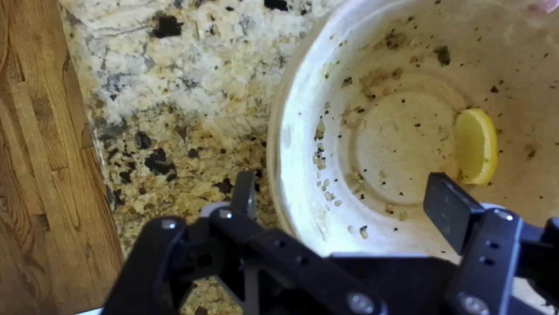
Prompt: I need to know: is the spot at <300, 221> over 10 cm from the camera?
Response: Yes

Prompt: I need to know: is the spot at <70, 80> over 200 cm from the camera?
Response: No

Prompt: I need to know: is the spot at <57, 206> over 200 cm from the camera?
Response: No

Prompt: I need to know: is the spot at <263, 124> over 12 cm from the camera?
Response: Yes

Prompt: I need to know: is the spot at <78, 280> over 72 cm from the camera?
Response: Yes

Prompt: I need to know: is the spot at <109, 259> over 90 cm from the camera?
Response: Yes

